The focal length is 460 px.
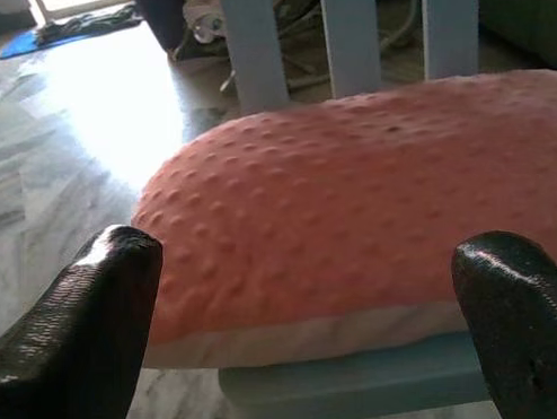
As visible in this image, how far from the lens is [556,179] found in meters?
0.251

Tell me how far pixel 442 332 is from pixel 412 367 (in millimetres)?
26

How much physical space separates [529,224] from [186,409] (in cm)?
47.3

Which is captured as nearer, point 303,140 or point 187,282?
point 187,282

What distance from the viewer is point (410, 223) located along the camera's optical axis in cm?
24.4

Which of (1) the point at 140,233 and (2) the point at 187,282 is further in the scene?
(2) the point at 187,282

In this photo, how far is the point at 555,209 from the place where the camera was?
23.8 cm

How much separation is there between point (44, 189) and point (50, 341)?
3.493ft

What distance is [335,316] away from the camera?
0.222 metres

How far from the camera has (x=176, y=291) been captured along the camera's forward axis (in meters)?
0.233

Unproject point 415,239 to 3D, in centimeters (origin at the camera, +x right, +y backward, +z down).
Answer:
(7.1, -23.7, 1.6)

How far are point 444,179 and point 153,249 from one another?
0.674 feet

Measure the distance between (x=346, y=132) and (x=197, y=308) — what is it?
6.11 inches

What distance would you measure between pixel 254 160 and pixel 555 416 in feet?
0.804

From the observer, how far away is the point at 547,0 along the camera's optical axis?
2.839ft

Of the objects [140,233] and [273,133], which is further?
[273,133]

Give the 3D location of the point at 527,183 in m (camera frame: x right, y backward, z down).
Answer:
(0.137, -0.252, -0.014)

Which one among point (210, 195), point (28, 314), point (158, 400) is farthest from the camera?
point (158, 400)

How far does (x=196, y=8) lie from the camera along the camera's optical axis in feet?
3.824

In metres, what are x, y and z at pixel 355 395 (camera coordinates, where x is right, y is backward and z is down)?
(0.042, -0.243, 0.100)

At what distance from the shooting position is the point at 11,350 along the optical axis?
0.060m

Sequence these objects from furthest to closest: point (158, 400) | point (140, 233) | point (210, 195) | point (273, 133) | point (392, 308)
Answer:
point (158, 400) → point (273, 133) → point (210, 195) → point (392, 308) → point (140, 233)

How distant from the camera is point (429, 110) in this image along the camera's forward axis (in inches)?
12.58
